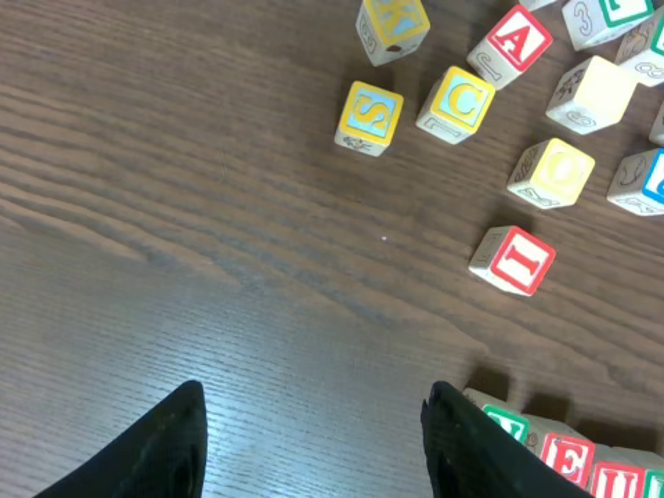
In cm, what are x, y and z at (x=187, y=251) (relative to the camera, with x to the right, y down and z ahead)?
(-8.8, 0.1, 26.9)

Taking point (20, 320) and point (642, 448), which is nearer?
point (20, 320)

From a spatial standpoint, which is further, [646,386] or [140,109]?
[646,386]

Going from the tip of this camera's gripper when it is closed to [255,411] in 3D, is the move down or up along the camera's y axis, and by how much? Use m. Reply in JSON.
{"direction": "down", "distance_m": 0.066}

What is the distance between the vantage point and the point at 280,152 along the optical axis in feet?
0.900

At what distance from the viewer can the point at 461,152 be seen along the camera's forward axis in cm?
28.5

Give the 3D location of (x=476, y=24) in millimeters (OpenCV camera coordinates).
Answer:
(91, -142, 286)

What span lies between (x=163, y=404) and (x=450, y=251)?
232 millimetres

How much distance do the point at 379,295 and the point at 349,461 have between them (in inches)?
4.15

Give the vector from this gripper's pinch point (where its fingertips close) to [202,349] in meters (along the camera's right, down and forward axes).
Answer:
(-0.074, 0.027, 0.176)

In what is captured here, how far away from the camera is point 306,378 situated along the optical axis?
277 mm

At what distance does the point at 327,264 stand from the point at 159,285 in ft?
0.337

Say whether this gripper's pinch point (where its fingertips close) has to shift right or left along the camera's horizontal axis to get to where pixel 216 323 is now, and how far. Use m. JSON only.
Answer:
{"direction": "left", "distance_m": 0.065}

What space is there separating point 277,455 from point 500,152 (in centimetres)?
23.5

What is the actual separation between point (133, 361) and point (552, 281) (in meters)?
0.266

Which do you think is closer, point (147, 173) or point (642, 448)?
point (147, 173)

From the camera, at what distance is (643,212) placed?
0.940 ft

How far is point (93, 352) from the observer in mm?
265

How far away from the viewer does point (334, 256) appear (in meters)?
0.278

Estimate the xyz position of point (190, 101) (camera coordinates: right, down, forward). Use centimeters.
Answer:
(-8.6, -9.0, 26.9)

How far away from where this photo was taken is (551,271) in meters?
0.291

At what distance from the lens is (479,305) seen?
11.29 inches

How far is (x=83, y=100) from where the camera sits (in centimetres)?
26.3

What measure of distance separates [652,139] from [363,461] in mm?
276

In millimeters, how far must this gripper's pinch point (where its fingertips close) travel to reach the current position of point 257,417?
197
